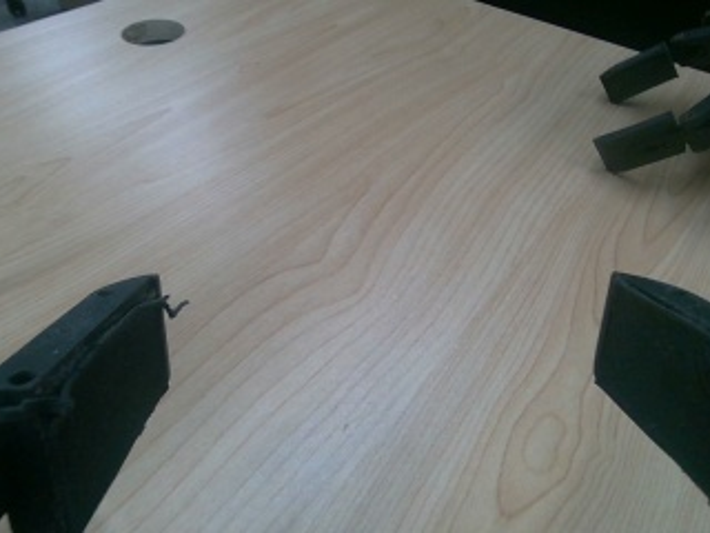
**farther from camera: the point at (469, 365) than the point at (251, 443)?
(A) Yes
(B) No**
(A) Yes

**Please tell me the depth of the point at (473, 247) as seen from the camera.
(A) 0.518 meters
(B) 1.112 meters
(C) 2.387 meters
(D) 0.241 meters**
(D) 0.241 meters

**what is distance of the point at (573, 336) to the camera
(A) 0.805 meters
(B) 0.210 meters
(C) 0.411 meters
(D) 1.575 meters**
(B) 0.210 meters

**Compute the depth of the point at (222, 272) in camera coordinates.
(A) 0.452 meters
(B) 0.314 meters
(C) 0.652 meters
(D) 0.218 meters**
(D) 0.218 meters

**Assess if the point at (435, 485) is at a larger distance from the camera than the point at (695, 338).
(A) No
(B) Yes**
(B) Yes

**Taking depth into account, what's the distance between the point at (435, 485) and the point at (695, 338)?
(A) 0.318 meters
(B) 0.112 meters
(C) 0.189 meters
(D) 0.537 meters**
(B) 0.112 meters

